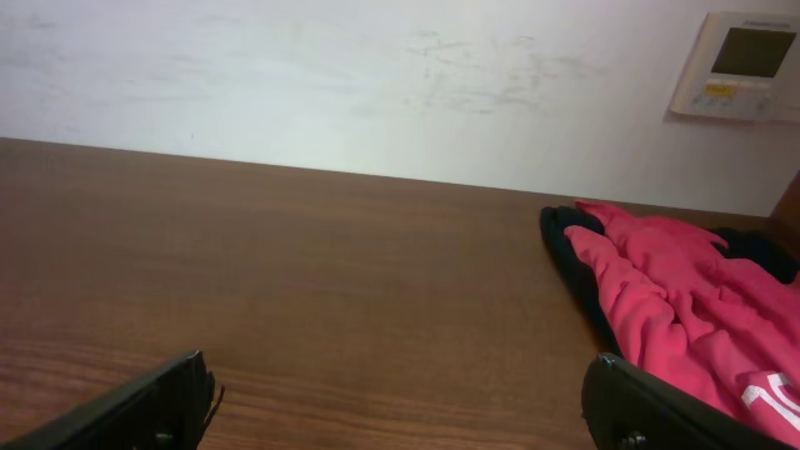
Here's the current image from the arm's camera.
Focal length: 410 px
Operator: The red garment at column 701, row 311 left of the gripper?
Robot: no
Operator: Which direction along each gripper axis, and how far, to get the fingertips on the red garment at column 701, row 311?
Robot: right: 263 millimetres / down: 142 millimetres / forward: 215 millimetres
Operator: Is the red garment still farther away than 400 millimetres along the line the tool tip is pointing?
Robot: no
